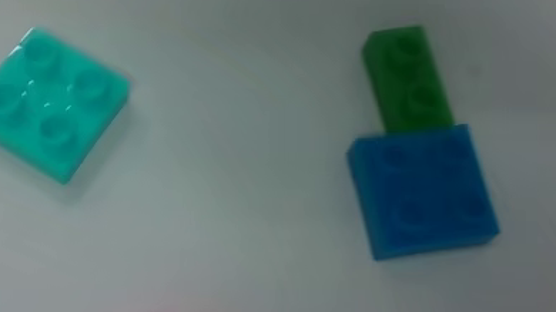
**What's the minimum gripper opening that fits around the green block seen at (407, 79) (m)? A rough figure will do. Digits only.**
0.02

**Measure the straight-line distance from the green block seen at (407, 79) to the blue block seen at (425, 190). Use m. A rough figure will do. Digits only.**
0.03

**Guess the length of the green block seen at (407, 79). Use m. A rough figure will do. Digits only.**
0.03

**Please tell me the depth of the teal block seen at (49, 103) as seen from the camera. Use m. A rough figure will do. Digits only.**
0.22

